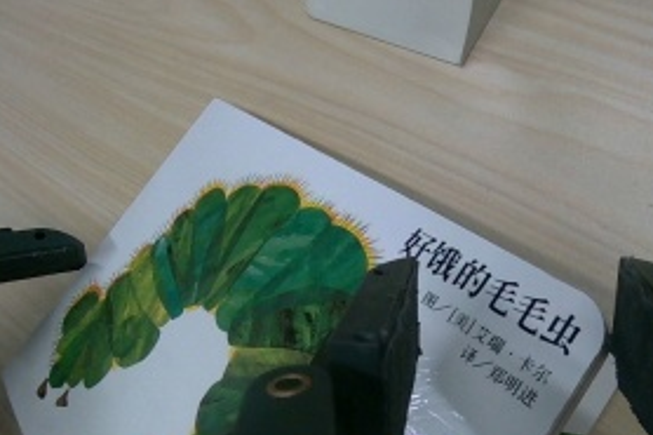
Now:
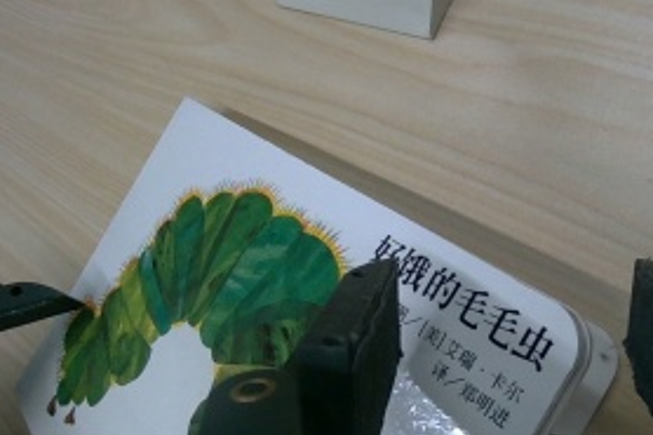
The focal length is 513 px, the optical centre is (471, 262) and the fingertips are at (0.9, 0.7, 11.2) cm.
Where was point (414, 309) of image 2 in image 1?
[443, 297]
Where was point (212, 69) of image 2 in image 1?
[237, 67]
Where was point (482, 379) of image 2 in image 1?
[511, 362]
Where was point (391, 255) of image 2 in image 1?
[421, 247]
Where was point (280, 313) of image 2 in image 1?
[304, 299]
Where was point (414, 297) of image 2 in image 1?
[444, 286]
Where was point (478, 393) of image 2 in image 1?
[506, 375]
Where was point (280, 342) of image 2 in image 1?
[303, 326]
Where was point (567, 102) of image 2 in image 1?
[582, 133]
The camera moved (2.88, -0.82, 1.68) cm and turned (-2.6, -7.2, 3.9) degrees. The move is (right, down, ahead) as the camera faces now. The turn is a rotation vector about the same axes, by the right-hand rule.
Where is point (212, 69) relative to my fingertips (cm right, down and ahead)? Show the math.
Same point in image 1: (237, 67)
Lens distortion: small
With the camera's turn undone = (237, 67) rotated by (2.6, 7.2, -3.9) degrees = (295, 64)
Disparity in x = 295 − 212 = 83 px
Pixels from centre = 295 − 471 = -176 px
Depth = (focal length × move right − pixels from centre × move ahead) ÷ disparity = (513 × 2.88 − (-176) × 1.68) ÷ 83 = (1477.44 − (-295.68)) ÷ 83 = 1773.12 ÷ 83 = 21.4 cm
Right of the camera ≈ -10.9 cm
Down from the camera ≈ -8.2 cm
From the fingertips = (right, down, depth) − fingertips = (-10.9, -8.2, 21.4) − (0.9, 0.7, 11.2) = (-11.8, -8.9, 10.2) cm
Between the fingers? no
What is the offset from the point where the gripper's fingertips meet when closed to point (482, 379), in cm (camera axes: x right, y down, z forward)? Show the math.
Same point in image 1: (511, 362)
Lens distortion: small
With the camera's turn undone = (511, 362) rotated by (2.6, 7.2, -3.9) degrees = (582, 334)
Disparity in x = 582 − 482 = 100 px
Pixels from centre = 582 − 471 = 111 px
Depth = (focal length × move right − pixels from centre × move ahead) ÷ disparity = (513 × 2.88 − 111 × 1.68) ÷ 100 = (1477.44 − 186.48) ÷ 100 = 1290.96 ÷ 100 = 12.9 cm
Right of the camera = (x − centre x) × depth ÷ focal length = (482 − 471) × 12.9 ÷ 513 = 0.3 cm
Down from the camera = (y − centre y) × depth ÷ focal length = (379 − 262) × 12.9 ÷ 513 = 2.9 cm
From the fingertips = (right, down, depth) − fingertips = (0.3, 2.9, 12.9) − (0.9, 0.7, 11.2) = (-0.6, 2.2, 1.7) cm
Between the fingers? no
